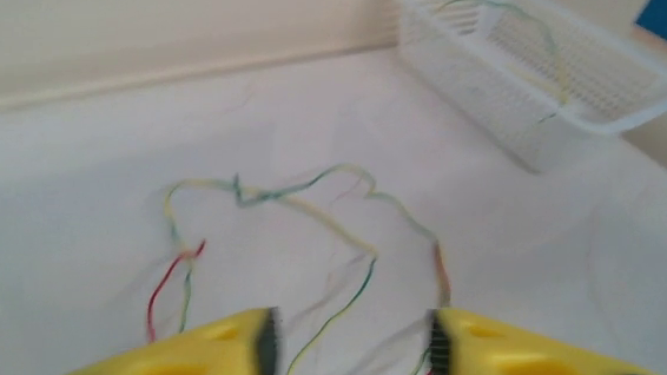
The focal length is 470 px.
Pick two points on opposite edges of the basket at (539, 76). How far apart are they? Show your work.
Actual size ≈ 30.6 cm
Edge pixels: (401, 6), (624, 130)
Apparent size = √((624 - 401)² + (130 - 6)²) = 255 px
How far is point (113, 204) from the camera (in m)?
0.399
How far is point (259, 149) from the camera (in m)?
0.487
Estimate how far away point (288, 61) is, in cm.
65.8
